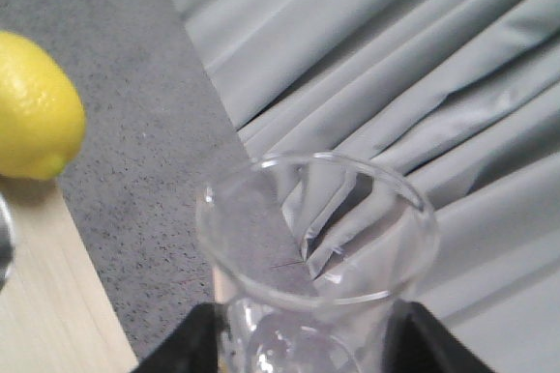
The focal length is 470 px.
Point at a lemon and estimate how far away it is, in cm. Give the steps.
Location: (42, 110)
Endpoints: (43, 49), (43, 179)
Size in pixels = 179 - 49 = 130 px
Real size ≈ 7.2 cm
Distance = focal length × real size / size in pixels = 470 × 7.2 / 130 = 26.0 cm
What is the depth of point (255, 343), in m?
0.08
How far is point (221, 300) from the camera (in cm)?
8.4
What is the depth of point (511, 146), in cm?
49.2
